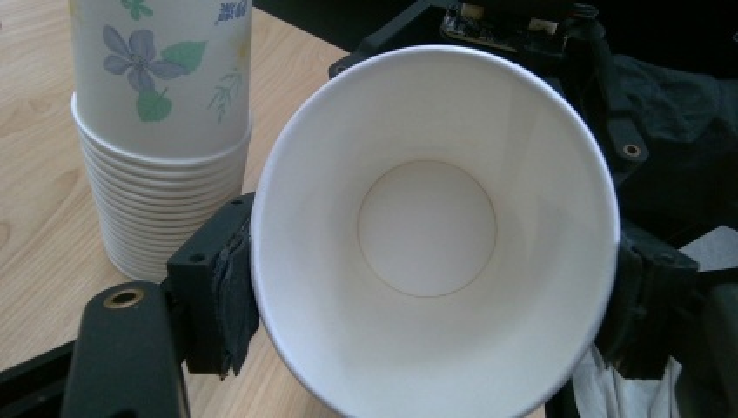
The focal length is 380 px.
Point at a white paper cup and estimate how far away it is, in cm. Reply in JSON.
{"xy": [437, 229], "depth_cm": 12.6}
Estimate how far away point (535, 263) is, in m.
0.094
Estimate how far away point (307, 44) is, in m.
0.473
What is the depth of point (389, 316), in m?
0.109
